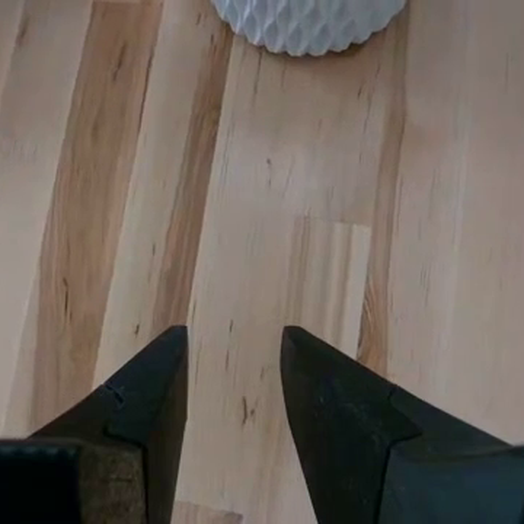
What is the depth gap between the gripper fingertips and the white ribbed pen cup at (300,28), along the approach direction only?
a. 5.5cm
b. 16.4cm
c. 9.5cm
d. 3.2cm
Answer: b. 16.4cm
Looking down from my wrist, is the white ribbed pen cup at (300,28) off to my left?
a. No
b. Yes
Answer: a. No
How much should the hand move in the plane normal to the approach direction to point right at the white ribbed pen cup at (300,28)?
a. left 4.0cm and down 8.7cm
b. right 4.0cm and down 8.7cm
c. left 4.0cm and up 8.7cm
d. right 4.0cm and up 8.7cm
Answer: d. right 4.0cm and up 8.7cm
